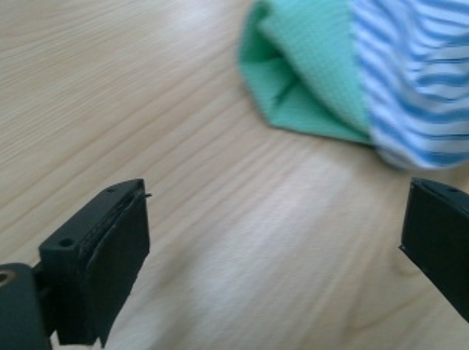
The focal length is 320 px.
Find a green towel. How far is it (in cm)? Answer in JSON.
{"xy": [296, 52], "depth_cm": 13.2}
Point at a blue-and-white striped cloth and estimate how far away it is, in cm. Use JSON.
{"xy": [456, 55], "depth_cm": 15.5}
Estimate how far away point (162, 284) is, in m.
0.120
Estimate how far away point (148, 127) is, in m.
0.153
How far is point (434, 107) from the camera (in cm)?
14.4
